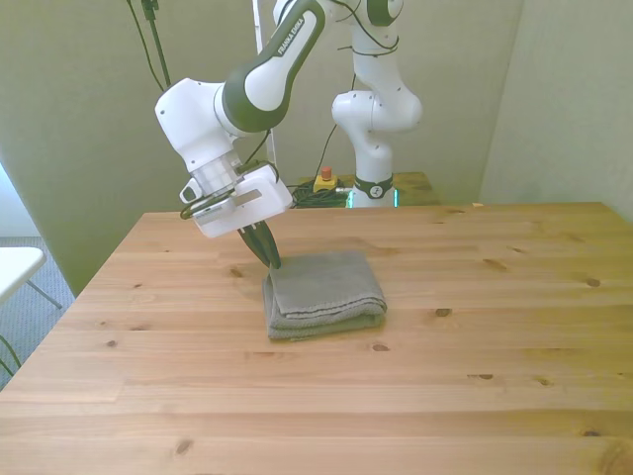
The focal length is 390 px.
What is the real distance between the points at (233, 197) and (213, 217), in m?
0.070
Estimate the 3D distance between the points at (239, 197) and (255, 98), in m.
0.173
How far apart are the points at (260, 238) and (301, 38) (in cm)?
34.0
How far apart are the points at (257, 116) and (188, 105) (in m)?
0.118
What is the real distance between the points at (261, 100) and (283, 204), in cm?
16.5
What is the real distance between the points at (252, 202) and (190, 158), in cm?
12.1
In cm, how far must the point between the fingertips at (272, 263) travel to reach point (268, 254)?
3.0
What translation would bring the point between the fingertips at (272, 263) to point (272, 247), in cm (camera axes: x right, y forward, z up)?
0.2, -1.8, 3.1
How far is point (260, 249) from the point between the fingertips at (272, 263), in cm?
3.6
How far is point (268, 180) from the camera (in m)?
0.628
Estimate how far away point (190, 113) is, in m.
0.603
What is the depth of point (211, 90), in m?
0.642
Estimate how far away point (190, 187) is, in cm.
67.1
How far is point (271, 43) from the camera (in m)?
0.591
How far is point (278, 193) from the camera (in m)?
0.636
